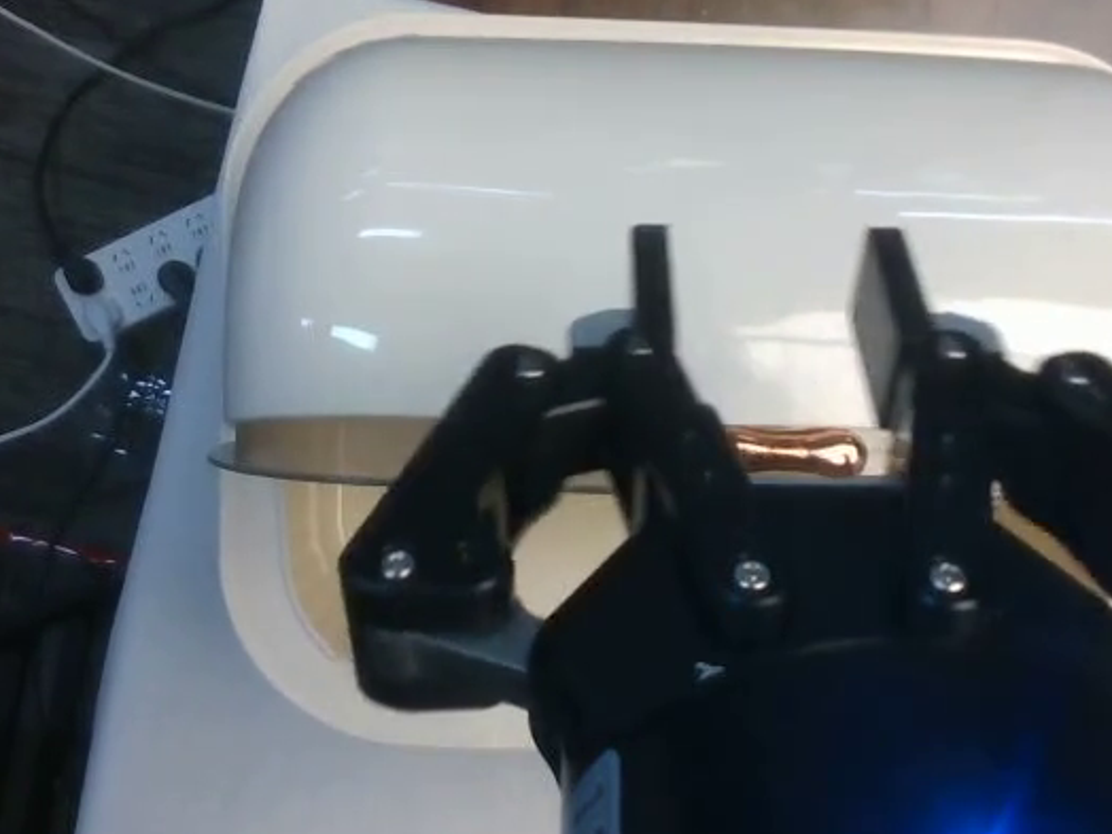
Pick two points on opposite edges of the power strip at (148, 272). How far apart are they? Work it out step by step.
Actual span ≈ 8.6 cm
Edge pixels: (129, 234), (166, 308)
Span in pixels = √((166 - 129)² + (308 - 234)²) = 83 px
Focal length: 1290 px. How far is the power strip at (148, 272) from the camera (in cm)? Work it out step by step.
Distance = focal length × actual span / span in pixels = 1290 × 8.6 / 83 = 133.7 cm
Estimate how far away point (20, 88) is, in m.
1.38
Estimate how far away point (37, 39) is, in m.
1.38
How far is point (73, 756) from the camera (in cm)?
129.8
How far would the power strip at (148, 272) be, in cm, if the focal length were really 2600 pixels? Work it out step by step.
Distance = focal length × actual span / span in pixels = 2600 × 8.6 / 83 = 269.4 cm
